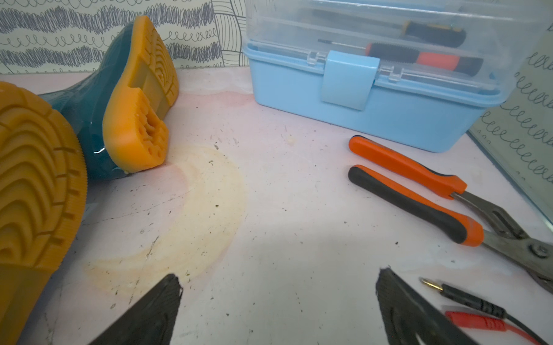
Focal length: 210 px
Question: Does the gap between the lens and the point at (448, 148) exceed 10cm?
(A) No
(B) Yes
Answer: (B)

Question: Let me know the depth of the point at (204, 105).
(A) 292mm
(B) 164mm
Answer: (A)

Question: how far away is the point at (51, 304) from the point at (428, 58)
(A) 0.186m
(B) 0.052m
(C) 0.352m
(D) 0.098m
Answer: (C)

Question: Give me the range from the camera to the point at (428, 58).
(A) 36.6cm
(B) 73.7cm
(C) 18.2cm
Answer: (C)

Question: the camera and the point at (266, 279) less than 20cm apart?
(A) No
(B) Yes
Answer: (B)

